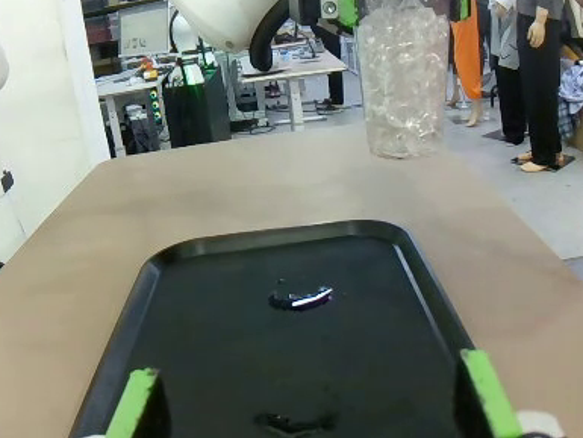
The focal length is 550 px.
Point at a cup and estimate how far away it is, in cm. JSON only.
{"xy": [397, 53], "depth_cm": 35.3}
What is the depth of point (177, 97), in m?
3.08
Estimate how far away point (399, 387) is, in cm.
31.6
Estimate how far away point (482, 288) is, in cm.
40.1
